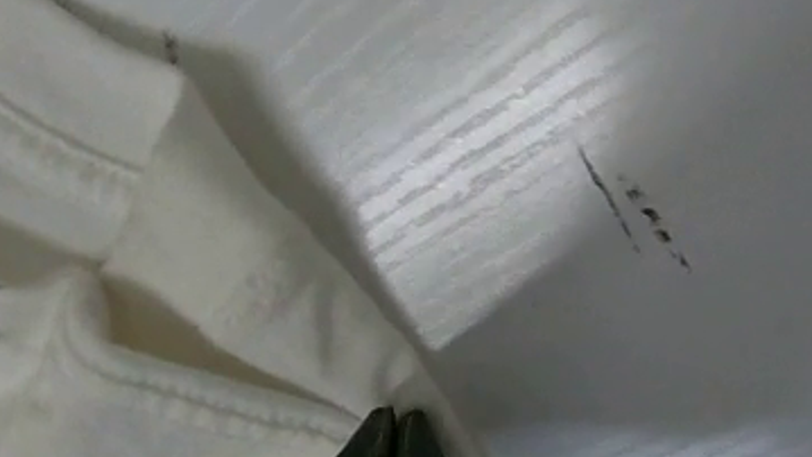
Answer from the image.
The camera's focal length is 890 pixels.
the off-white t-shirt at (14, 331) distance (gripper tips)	3 inches
